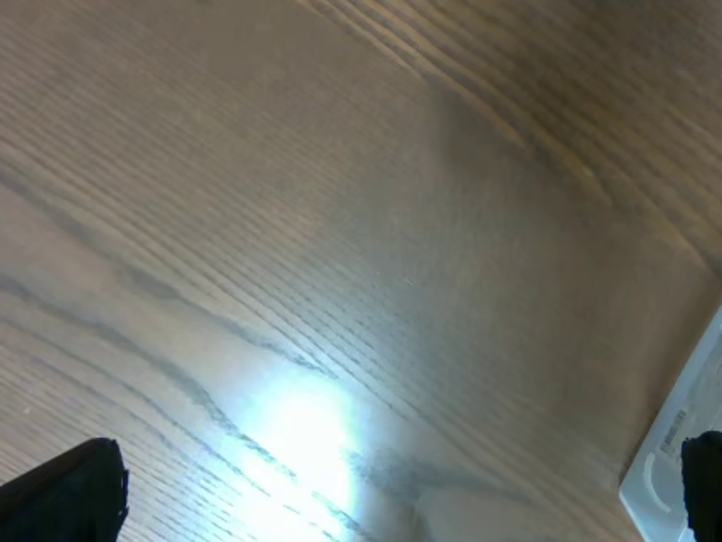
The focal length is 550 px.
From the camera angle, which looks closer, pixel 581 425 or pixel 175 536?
pixel 581 425

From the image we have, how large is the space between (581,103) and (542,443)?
214 mm

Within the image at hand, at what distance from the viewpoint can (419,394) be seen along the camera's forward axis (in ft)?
1.12

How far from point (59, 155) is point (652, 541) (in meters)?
0.41

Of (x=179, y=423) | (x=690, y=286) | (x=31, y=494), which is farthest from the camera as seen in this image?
(x=179, y=423)

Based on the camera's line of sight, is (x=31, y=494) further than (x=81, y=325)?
No

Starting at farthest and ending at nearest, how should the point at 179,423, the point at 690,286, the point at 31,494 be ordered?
the point at 179,423 → the point at 690,286 → the point at 31,494

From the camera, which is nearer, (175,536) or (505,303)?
(505,303)

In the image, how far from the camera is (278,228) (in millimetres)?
345

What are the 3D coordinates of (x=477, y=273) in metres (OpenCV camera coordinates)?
(0.072, 0.002, 0.334)

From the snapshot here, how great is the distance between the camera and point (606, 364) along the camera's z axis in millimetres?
328

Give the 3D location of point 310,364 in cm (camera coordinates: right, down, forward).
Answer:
(-3.0, 5.8, 34.7)

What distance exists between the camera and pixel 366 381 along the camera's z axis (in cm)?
34.4

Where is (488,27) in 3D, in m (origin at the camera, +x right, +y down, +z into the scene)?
(0.079, -0.149, 0.327)

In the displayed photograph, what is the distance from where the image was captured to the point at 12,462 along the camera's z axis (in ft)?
1.21

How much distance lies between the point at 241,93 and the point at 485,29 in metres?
0.15

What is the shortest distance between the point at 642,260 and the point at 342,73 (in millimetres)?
219

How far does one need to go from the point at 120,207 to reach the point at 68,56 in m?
0.10

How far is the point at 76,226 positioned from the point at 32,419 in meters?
0.12

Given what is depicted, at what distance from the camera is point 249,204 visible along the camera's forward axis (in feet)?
1.14

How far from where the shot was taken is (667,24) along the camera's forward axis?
316 mm

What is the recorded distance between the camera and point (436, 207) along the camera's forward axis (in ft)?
1.10

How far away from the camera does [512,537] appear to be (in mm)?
338
